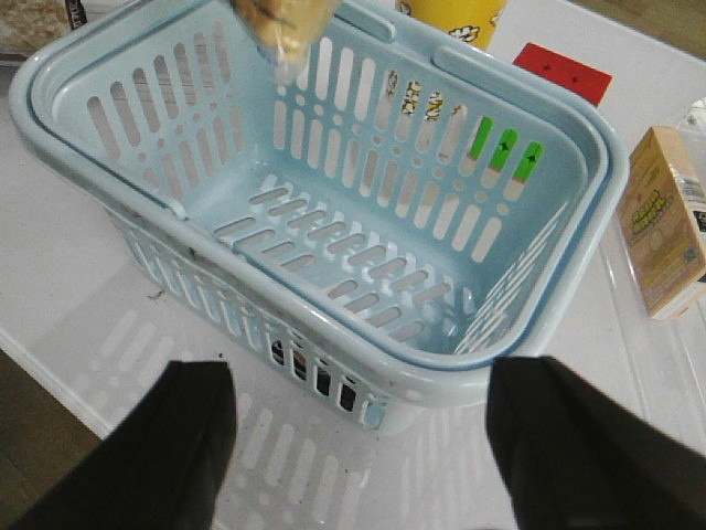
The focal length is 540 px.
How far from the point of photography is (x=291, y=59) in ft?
0.816

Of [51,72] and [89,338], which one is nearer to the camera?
[51,72]

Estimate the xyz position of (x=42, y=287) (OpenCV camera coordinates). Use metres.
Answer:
(-0.243, 0.028, 0.434)

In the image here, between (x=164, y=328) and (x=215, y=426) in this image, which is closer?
(x=215, y=426)

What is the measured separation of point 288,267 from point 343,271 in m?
0.047

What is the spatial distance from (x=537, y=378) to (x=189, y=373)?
0.064m

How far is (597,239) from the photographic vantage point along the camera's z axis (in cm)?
27.9

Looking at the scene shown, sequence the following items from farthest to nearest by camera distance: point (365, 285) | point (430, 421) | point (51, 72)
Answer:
point (365, 285)
point (430, 421)
point (51, 72)

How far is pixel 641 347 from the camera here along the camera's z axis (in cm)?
46.1

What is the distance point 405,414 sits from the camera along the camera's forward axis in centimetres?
33.3

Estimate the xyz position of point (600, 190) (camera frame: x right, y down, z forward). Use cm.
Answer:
(13.7, -3.4, 30.0)

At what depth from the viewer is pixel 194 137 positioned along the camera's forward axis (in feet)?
1.436

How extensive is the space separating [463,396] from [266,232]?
0.290 meters

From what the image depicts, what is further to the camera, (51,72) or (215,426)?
(51,72)

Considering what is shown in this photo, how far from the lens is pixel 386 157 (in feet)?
1.443

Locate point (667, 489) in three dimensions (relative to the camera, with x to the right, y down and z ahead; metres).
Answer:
(0.038, 0.029, 0.066)

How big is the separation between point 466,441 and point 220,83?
0.332 meters

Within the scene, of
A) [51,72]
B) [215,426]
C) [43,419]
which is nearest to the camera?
[215,426]

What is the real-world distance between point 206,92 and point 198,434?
0.384 metres

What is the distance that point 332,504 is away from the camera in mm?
367

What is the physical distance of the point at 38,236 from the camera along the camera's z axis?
1.510 feet

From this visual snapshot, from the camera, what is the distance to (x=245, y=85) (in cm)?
45.1
